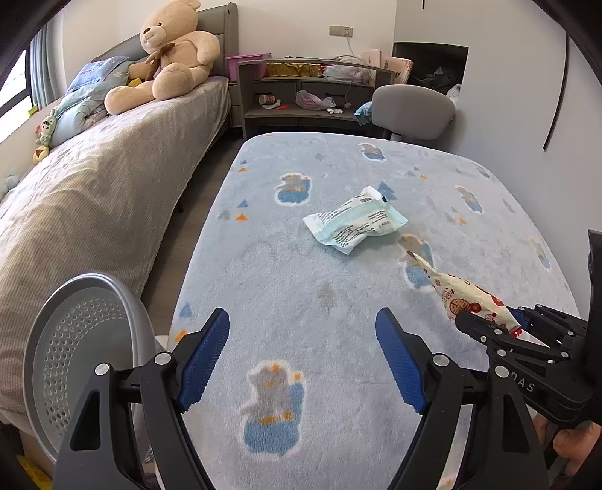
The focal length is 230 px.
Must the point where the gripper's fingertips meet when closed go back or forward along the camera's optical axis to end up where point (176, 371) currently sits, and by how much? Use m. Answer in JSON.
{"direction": "back", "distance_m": 0.063}

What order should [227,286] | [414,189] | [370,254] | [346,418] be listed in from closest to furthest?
1. [346,418]
2. [227,286]
3. [370,254]
4. [414,189]

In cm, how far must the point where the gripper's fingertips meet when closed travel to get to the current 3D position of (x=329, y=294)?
10.3

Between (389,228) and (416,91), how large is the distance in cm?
70.0

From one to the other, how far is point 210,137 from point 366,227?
3.785 ft

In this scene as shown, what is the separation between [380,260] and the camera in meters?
0.259

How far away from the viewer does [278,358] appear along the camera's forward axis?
188 millimetres

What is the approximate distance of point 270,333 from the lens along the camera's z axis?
0.666 feet

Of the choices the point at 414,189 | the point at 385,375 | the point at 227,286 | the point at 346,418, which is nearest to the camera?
the point at 346,418

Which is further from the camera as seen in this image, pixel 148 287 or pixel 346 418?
pixel 148 287

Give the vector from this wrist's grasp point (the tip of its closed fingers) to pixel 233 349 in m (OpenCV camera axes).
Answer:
(-0.061, 0.048, 0.060)

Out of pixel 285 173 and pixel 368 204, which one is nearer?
pixel 368 204

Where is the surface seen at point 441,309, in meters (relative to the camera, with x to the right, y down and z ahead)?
(0.153, 0.057, 0.218)

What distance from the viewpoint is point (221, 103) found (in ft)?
3.597

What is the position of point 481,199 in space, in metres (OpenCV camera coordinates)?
(0.381, -0.124, 0.372)

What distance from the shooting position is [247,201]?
321mm

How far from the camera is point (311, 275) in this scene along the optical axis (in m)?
0.244

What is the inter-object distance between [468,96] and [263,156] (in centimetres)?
84.3

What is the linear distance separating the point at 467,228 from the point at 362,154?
25.4 cm

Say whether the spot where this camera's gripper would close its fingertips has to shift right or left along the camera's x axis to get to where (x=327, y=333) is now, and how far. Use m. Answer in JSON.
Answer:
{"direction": "right", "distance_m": 0.023}

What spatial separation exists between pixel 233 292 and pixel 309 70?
5.418ft

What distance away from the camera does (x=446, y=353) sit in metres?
0.186

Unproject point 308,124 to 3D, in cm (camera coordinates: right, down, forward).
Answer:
(3.8, -84.4, 129.6)

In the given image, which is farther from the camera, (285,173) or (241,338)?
(285,173)

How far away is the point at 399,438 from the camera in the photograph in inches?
5.45

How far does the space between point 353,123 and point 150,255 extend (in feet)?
3.697

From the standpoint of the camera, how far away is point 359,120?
36.53 inches
